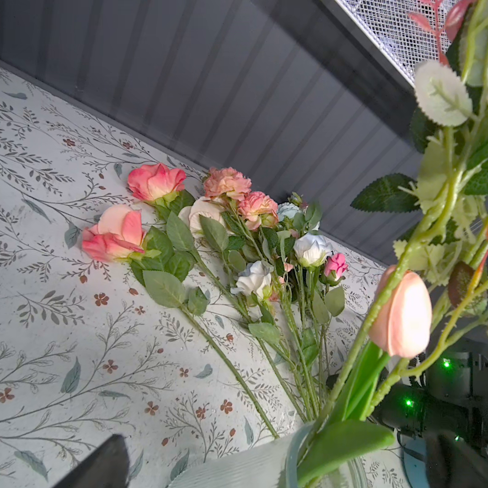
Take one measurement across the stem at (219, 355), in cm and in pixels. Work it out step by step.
Actual span: about 18.9 cm
Opposite edges: (186, 310), (273, 428)
Span in the image = sqrt((273 - 186)^2 + (428 - 310)^2) = 147 px
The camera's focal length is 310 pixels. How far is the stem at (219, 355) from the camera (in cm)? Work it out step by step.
Depth = focal length * actual span / span in the image = 310 * 18.9 / 147 = 39.9 cm
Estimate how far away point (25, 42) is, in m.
0.48
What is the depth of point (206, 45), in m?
0.51
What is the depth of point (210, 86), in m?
0.56
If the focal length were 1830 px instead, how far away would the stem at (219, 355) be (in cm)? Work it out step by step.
Depth = focal length * actual span / span in the image = 1830 * 18.9 / 147 = 235.3 cm
